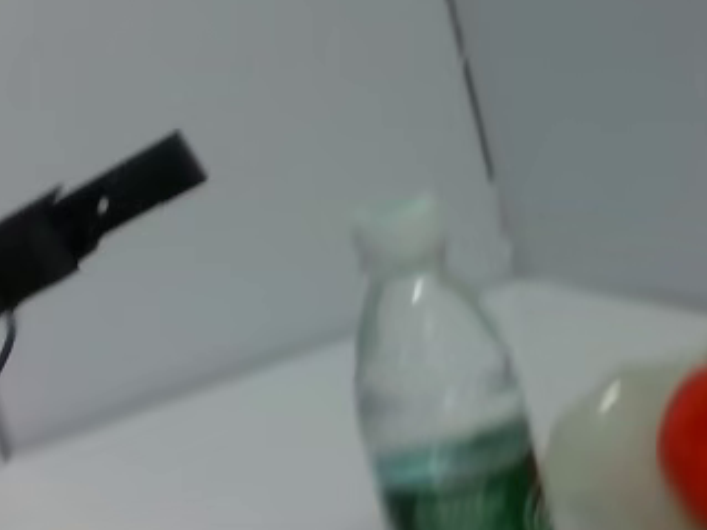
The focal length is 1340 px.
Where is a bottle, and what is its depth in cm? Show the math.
Position in the image: (444, 420)
Endpoints: (372, 465), (527, 428)
Size in pixels = sqrt((527 - 372)^2 + (465 - 428)^2) = 159 px
True size ≈ 5.6 cm
Distance from the camera = focal length * true size / size in pixels = 1340 * 5.6 / 159 = 47.2 cm
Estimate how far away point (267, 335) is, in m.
0.975
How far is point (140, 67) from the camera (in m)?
0.926
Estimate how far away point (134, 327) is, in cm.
93.5
